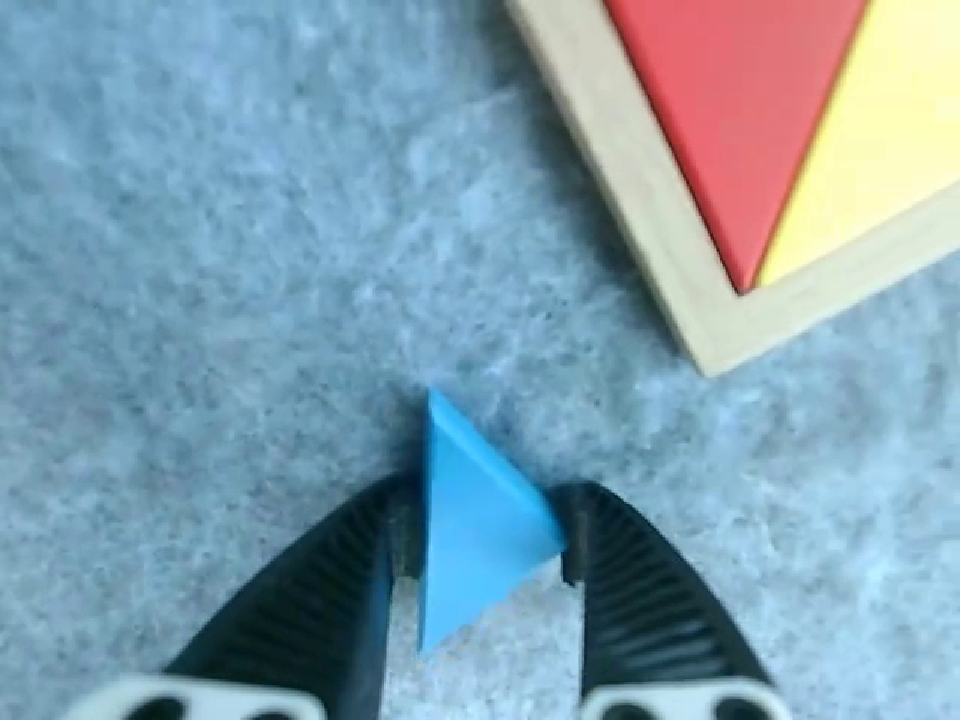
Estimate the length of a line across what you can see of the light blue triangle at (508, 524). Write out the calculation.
True size ≈ 2.2 cm
Edge pixels: (426, 521), (559, 526)
Apparent size = √((559 - 426)² + (526 - 521)²) = 133 px
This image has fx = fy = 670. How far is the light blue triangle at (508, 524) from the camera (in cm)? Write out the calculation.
Distance from the camera = focal length · true size / apparent size = 670 · 2.2 / 133 = 11.1 cm
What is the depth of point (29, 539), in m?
0.115
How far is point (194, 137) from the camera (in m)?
0.094
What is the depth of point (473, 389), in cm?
10.9
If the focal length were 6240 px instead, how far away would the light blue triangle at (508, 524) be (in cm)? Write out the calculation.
Distance from the camera = focal length · true size / apparent size = 6240 · 2.2 / 133 = 103.2 cm
